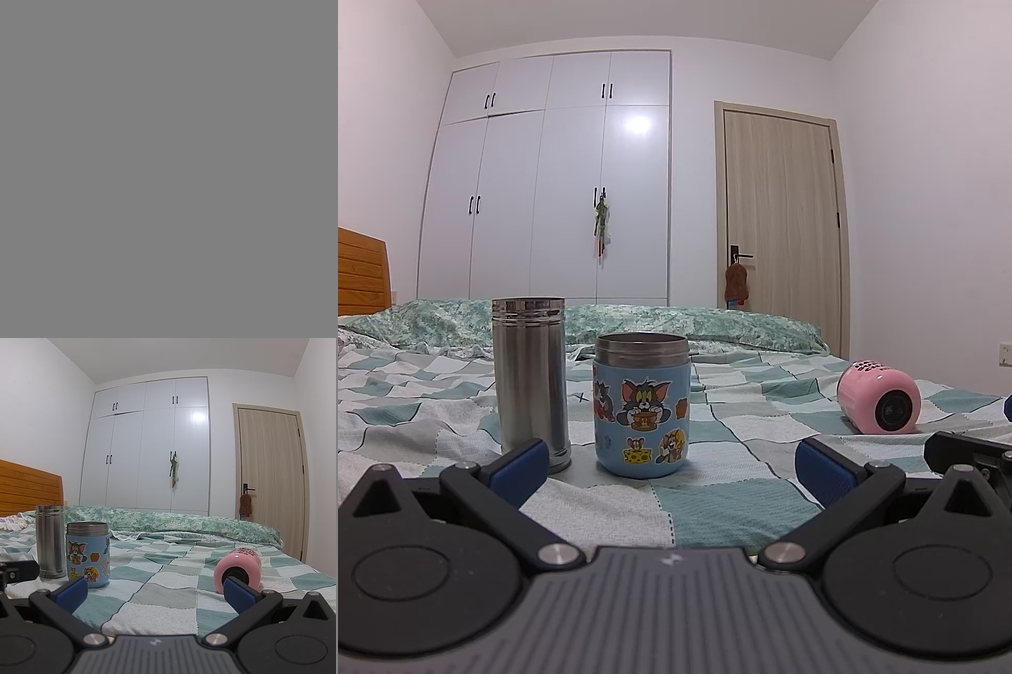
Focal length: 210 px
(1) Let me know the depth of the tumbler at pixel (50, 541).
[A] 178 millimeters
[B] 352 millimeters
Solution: [B] 352 millimeters
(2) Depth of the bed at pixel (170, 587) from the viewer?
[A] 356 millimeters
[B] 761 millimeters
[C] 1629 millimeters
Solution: [A] 356 millimeters
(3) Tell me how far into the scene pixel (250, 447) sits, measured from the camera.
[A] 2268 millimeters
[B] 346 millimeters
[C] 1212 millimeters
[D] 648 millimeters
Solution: [A] 2268 millimeters
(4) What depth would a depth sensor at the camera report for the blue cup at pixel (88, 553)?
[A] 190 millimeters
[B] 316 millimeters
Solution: [B] 316 millimeters
